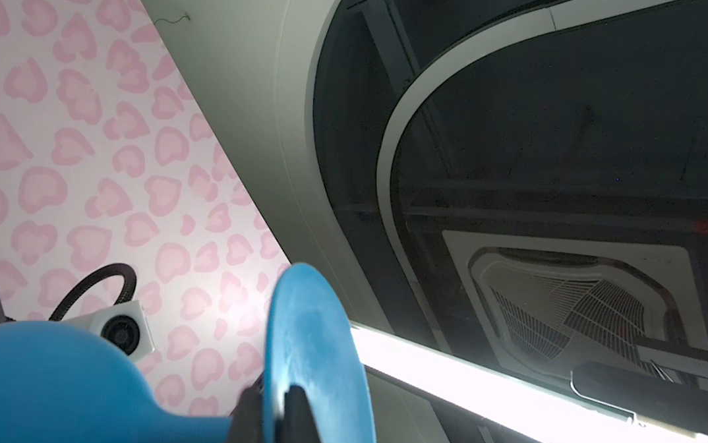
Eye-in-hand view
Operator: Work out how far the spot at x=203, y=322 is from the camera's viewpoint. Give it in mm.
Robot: 837 mm
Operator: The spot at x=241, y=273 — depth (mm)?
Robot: 892 mm
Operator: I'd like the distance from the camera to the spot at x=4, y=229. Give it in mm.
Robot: 580 mm
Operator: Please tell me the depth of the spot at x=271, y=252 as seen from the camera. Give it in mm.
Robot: 945 mm
